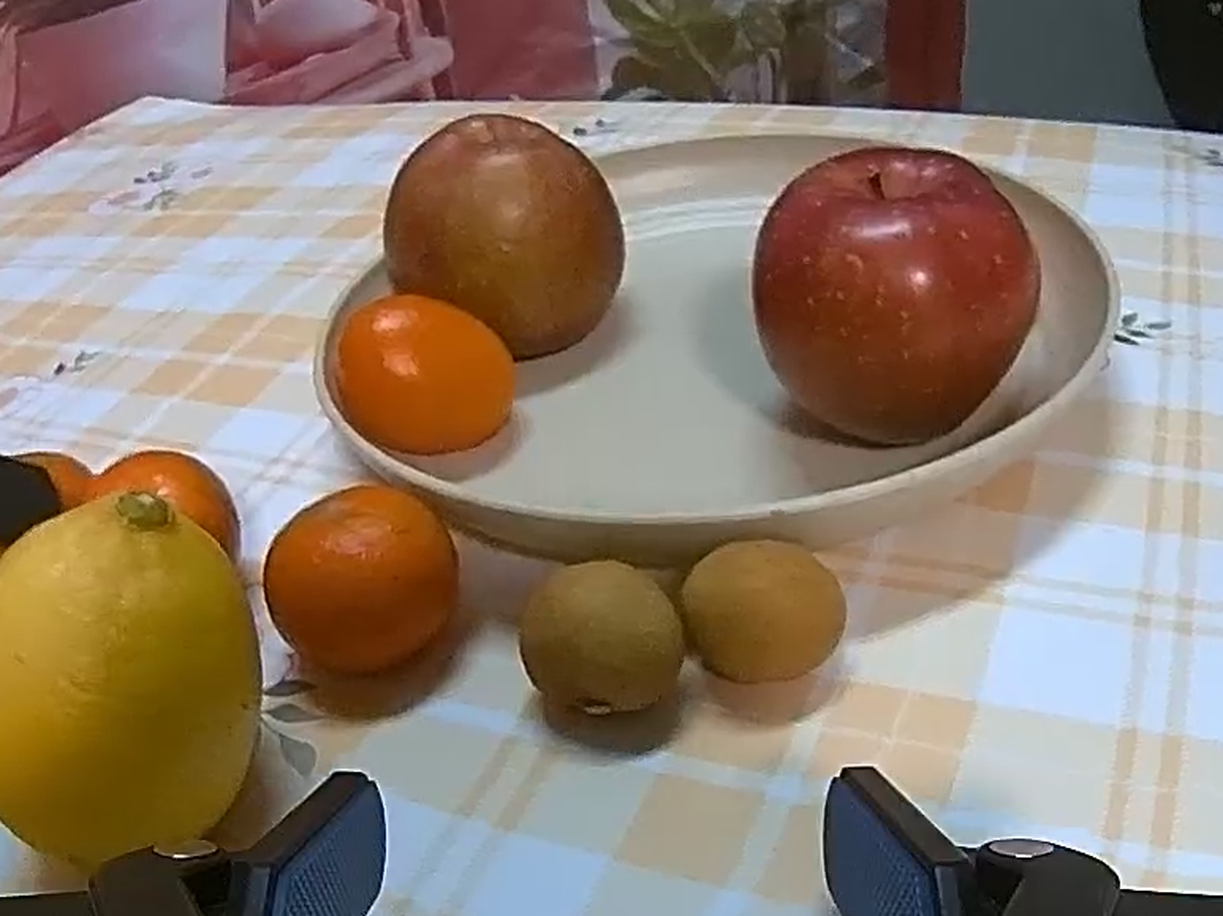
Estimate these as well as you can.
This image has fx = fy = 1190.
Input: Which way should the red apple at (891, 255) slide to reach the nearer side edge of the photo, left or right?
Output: Right.
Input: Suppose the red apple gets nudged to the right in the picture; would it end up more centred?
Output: No.
